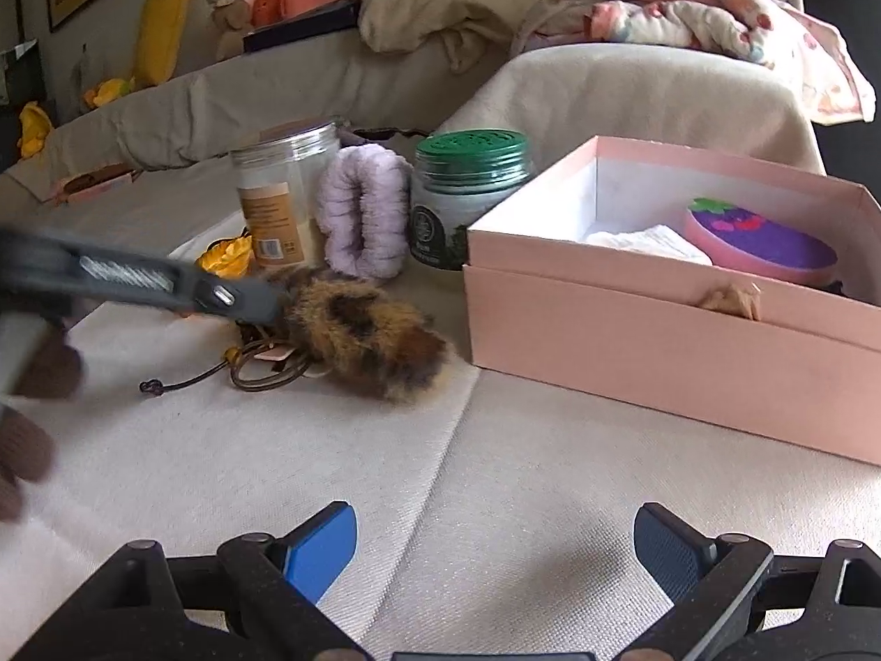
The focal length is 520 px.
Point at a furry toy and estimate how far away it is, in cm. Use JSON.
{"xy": [365, 331], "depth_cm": 21.0}
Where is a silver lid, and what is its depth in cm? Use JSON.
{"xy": [284, 141], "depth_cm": 26.5}
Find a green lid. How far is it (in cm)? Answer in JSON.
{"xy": [472, 144], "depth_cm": 26.8}
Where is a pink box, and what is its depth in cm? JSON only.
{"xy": [696, 348], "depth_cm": 18.4}
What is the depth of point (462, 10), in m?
0.790
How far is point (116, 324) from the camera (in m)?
0.312
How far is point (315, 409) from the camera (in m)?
0.224
